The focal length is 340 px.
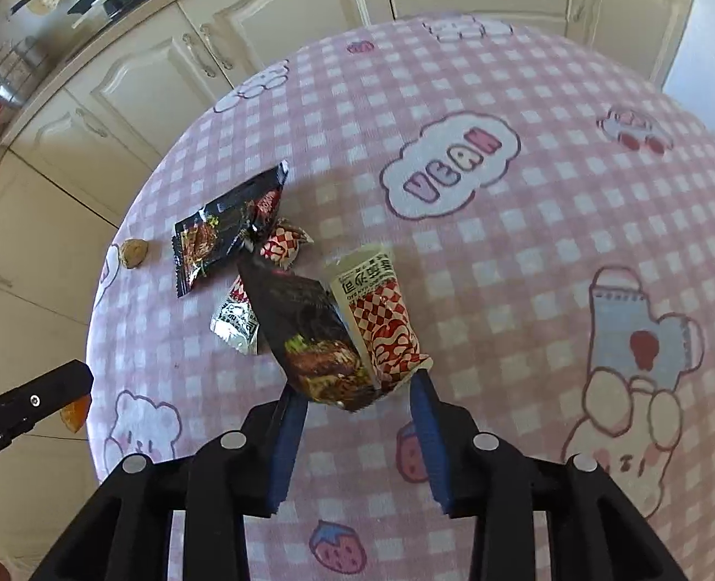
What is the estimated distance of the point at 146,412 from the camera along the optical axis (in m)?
0.17

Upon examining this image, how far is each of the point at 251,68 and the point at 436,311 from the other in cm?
75.4

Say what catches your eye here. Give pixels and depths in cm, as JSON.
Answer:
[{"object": "red-white checked sachet", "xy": [383, 320], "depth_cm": 13.5}, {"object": "black snack wrapper", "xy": [314, 348], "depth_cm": 12.1}]

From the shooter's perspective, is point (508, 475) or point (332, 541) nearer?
point (508, 475)

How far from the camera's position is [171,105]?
677mm

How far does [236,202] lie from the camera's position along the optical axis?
0.622 feet

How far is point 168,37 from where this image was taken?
1.609ft

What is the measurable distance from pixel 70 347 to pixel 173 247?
111.5cm

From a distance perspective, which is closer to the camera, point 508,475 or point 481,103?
point 508,475

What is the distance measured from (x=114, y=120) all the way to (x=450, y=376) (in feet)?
3.32

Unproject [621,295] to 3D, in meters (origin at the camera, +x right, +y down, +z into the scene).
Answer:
(0.136, 0.002, 0.135)

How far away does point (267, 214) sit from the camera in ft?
0.58

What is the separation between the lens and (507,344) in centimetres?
14.4

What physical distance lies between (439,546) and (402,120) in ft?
0.79

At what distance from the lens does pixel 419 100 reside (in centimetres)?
20.4

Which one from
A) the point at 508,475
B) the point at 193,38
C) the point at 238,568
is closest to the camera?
the point at 238,568

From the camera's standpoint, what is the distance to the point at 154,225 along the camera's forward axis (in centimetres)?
22.5

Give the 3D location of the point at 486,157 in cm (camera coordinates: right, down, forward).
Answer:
(7.5, -7.8, 17.8)
